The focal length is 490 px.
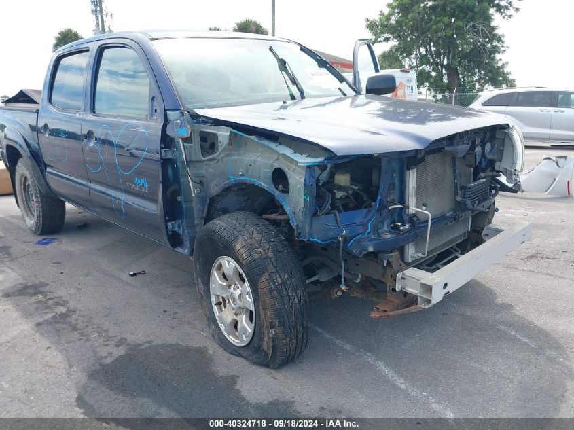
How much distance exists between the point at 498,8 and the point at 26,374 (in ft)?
91.0

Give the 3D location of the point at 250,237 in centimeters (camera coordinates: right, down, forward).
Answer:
(-21, 13, 284)

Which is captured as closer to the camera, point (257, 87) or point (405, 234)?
point (405, 234)

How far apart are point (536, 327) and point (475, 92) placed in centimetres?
2382

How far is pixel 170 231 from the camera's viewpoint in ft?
11.5

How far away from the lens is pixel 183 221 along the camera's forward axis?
347 cm

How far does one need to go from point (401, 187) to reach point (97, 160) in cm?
258

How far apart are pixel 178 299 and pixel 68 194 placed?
1791mm

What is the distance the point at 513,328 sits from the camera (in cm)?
340

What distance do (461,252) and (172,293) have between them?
239cm

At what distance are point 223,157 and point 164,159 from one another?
492mm

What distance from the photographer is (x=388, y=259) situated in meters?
2.83

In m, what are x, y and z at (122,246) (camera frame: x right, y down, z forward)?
(-1.86, 0.36, 5.55)

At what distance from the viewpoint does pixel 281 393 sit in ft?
9.02

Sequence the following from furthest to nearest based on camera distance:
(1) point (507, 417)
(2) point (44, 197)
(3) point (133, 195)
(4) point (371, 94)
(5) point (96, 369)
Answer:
(2) point (44, 197), (4) point (371, 94), (3) point (133, 195), (5) point (96, 369), (1) point (507, 417)

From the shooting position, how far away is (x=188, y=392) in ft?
9.13

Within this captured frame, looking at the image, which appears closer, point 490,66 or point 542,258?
point 542,258

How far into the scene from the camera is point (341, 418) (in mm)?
2533

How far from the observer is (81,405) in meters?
2.69

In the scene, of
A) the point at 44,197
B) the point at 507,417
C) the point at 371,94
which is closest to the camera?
the point at 507,417

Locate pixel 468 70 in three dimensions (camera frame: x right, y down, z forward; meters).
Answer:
(9.79, -7.81, 26.41)

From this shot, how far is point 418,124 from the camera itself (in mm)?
2887

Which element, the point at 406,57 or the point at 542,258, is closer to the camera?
the point at 542,258
